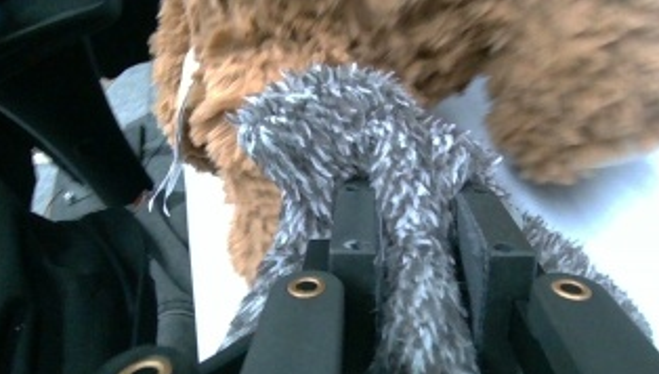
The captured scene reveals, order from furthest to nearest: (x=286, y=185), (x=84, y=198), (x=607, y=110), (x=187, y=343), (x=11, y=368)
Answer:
(x=84, y=198)
(x=187, y=343)
(x=11, y=368)
(x=607, y=110)
(x=286, y=185)

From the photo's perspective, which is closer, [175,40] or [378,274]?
[378,274]

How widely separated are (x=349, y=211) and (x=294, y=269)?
18 millimetres

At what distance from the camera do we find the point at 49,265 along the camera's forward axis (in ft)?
1.06

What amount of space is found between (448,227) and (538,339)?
30mm

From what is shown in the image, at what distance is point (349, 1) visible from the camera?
0.481 ft

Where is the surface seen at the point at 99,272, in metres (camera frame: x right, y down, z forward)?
(-0.164, 0.061, 0.341)

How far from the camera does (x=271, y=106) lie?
0.350 ft

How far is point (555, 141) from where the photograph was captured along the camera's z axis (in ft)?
0.53

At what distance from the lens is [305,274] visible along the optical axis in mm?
73

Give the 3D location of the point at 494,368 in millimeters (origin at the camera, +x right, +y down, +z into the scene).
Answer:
(28, 31, 76)

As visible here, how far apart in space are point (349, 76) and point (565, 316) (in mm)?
79

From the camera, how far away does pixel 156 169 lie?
1387 millimetres

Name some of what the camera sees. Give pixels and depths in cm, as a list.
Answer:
- bear [448,15]: 15.5 cm
- cloth [385,139]: 10.2 cm

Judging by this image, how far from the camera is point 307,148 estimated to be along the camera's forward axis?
0.334 feet

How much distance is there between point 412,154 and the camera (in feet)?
0.32

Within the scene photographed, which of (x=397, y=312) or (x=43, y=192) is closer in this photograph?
(x=397, y=312)

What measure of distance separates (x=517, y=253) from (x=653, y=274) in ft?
0.41
